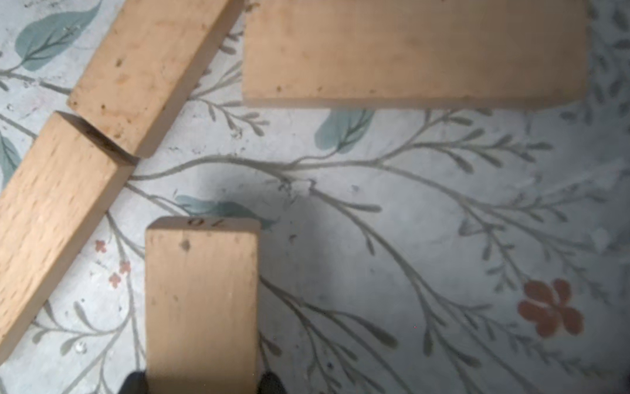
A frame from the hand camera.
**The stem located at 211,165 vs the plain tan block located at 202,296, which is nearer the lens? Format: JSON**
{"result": "plain tan block"}

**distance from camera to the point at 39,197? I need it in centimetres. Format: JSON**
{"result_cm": 9.3}

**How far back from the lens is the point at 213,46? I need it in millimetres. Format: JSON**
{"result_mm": 104}

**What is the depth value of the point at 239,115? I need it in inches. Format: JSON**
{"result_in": 4.4}

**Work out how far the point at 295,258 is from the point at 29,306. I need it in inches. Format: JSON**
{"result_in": 3.0}

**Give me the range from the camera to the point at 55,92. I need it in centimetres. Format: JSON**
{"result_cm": 10.6}

